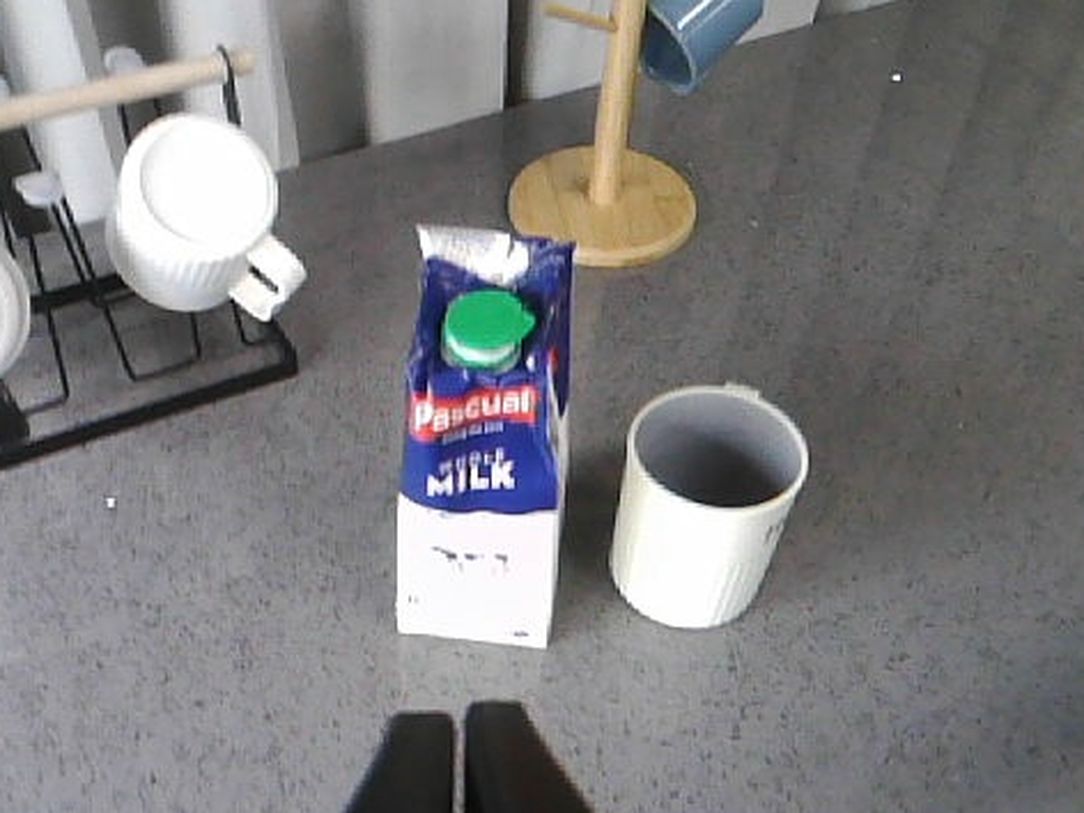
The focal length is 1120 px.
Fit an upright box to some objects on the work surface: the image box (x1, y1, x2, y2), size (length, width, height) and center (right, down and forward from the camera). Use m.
milk carton: [397, 227, 572, 648], [0.071, 0.068, 0.195], [-0.029, 0.028, 0.502] m

